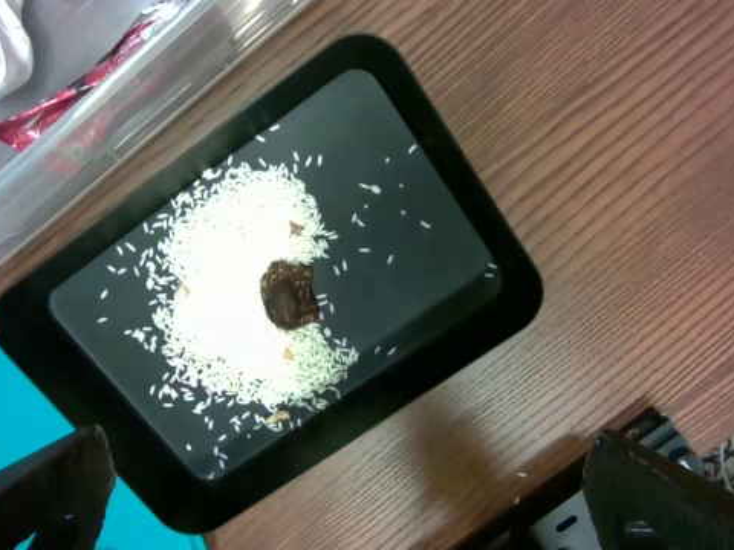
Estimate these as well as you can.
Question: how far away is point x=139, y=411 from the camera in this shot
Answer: Roughly 32.2 cm.

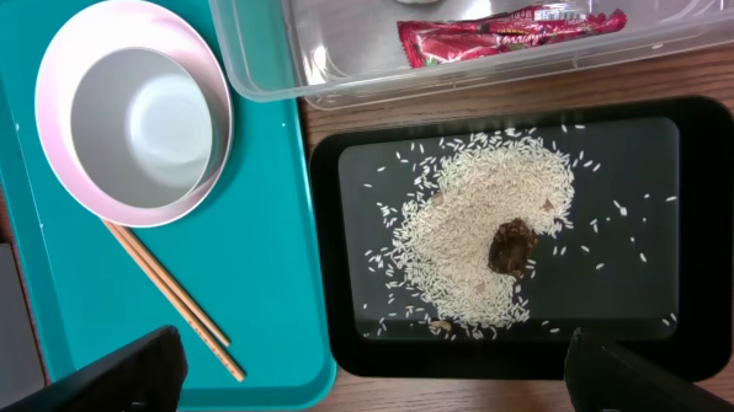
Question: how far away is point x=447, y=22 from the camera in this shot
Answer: Roughly 26.9 cm.

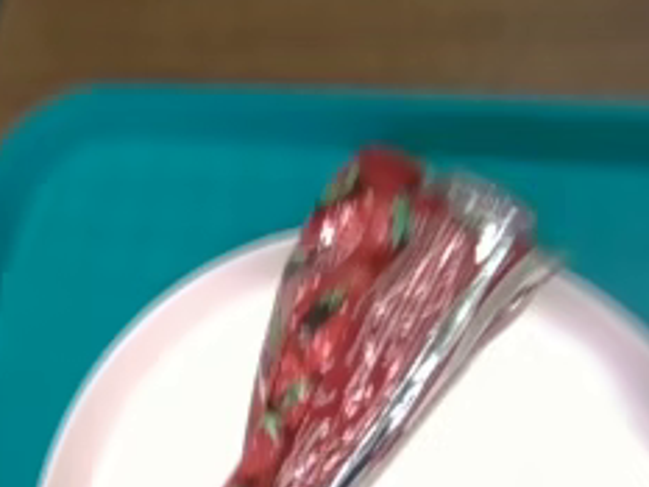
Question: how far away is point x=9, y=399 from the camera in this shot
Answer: Roughly 29.3 cm.

